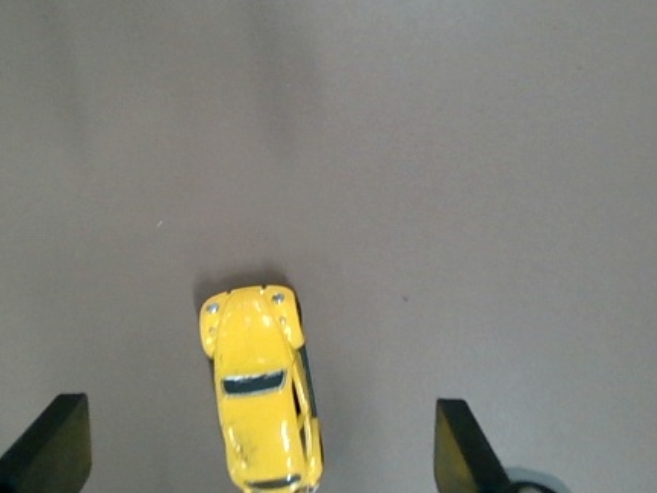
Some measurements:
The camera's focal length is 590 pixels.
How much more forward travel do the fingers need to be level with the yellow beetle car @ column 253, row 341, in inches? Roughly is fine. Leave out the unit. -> 4
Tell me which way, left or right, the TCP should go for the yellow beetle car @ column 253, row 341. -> left
